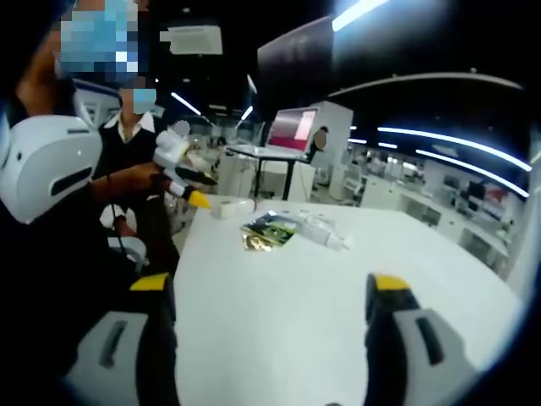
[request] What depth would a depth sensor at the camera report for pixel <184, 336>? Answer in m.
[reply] 0.146
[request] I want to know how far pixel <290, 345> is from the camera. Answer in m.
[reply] 0.164
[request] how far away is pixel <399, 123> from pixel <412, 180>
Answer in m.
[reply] 1.751
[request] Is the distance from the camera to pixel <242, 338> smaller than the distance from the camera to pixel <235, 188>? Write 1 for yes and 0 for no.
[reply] 1
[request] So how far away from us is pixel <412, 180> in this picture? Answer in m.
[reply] 3.949
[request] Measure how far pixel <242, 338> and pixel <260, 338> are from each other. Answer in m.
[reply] 0.023
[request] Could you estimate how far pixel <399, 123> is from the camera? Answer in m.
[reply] 3.844
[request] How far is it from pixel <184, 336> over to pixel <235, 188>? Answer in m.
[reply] 1.925
